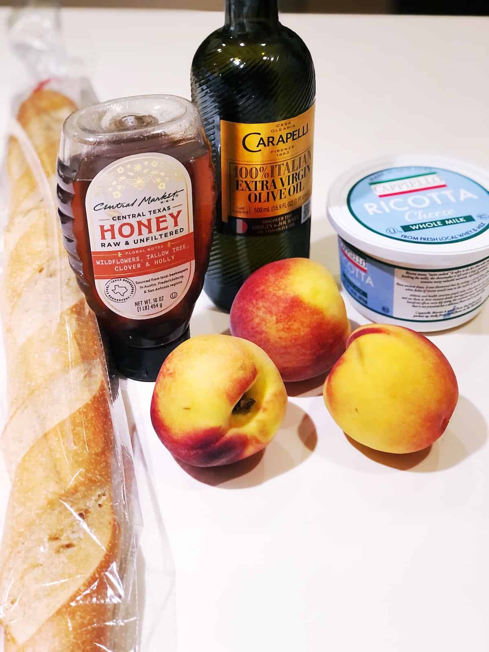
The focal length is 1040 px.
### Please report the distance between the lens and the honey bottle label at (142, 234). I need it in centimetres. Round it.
around 55 cm

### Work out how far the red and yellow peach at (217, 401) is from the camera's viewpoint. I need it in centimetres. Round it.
around 52 cm

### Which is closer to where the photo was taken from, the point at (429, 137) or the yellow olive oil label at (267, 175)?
the yellow olive oil label at (267, 175)

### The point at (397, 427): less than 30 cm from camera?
no

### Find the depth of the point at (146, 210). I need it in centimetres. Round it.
around 54 cm

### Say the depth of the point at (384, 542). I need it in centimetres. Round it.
around 51 cm

